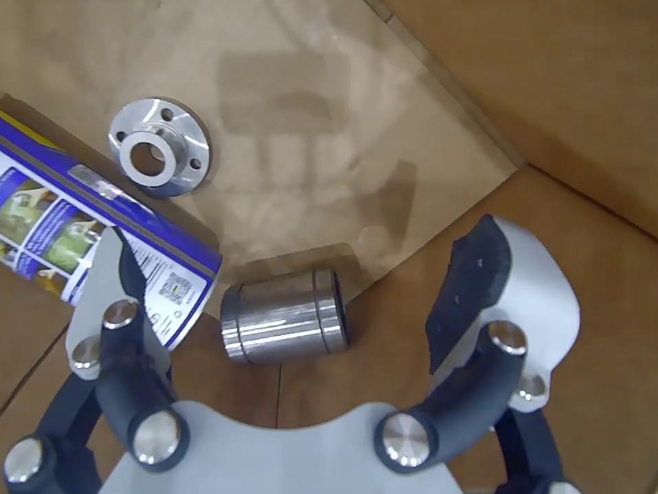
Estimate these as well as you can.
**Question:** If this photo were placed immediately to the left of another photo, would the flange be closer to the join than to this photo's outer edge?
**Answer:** no

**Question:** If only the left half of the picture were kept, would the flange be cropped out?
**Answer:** no

